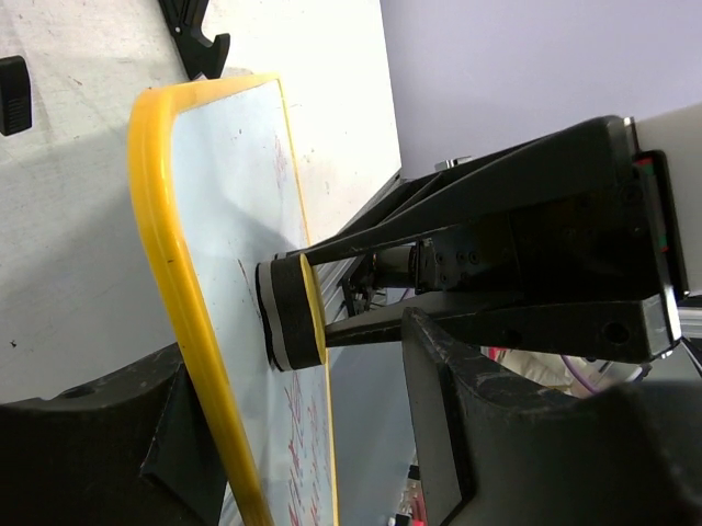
[request] What is the distance between the camera and the whiteboard at (236, 197)?
[reply] around 13.0 cm
[request] The black stand at (197, 44) — depth?
[reply] around 28.3 cm
[request] Is it more than 30 cm from the camera to point (387, 501)? (Y/N)
[reply] Y
